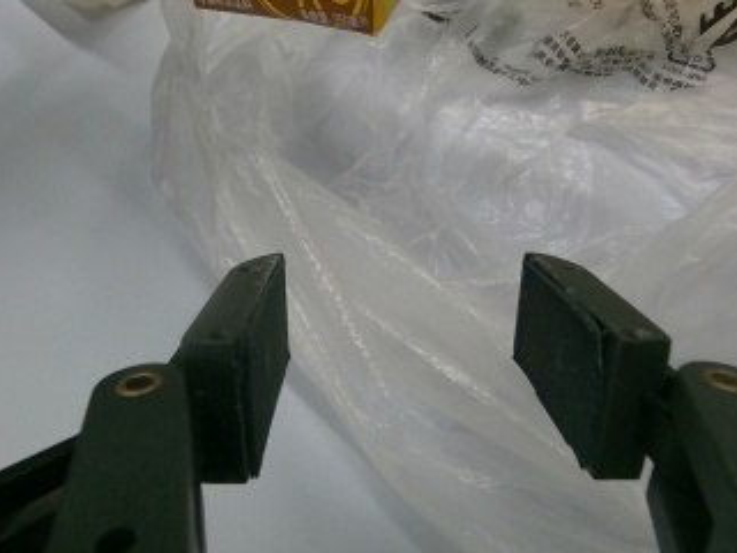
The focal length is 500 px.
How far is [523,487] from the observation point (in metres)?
0.137

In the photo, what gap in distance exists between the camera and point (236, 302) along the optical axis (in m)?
0.082

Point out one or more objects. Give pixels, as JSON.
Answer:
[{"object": "clear crumpled plastic bag", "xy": [533, 173]}, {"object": "carton", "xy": [295, 12]}]

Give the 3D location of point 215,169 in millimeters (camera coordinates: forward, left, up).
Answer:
(235, 72, 50)

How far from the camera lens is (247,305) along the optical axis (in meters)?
0.081

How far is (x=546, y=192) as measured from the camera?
17.5 centimetres

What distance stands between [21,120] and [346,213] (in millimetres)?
248

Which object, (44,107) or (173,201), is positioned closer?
(173,201)

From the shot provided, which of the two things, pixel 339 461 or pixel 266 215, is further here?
pixel 266 215

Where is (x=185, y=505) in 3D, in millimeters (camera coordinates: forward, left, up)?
(50, 18, -23)

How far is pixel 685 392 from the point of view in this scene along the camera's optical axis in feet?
0.210

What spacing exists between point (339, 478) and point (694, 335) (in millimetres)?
112

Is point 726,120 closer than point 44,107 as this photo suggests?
Yes

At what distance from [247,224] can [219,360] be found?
0.152 meters

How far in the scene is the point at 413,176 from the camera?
0.642ft

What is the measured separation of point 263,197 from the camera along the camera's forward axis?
0.218m

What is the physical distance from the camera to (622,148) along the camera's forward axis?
0.568 feet

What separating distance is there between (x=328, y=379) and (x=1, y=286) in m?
0.188
